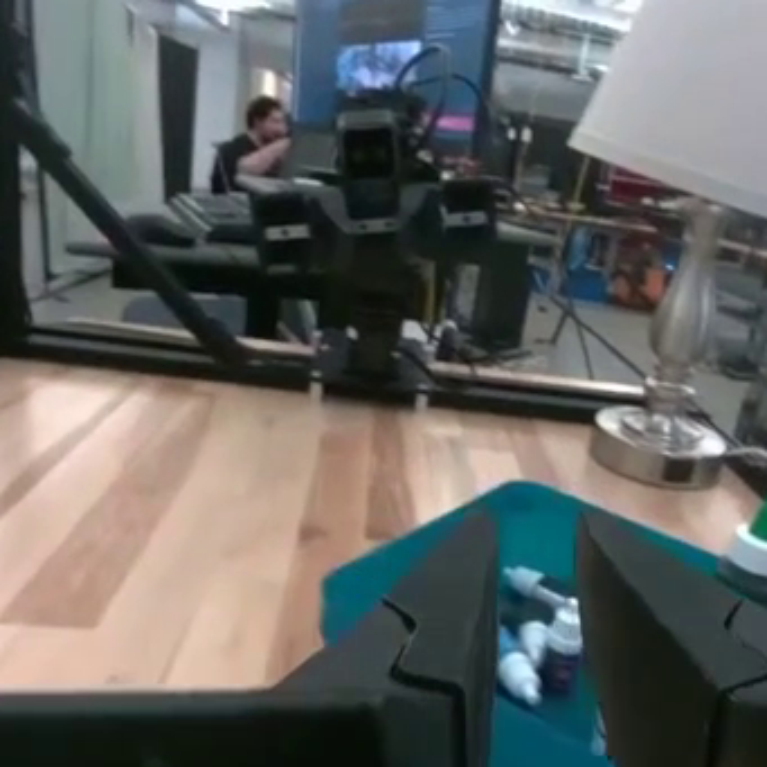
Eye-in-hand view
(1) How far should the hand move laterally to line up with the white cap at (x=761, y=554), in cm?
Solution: Right: 12.9 centimetres
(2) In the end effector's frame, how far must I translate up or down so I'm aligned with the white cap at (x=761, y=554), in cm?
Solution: Down: 12.9 centimetres
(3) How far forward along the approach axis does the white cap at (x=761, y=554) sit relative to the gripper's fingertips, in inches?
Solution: Around 8.0 inches
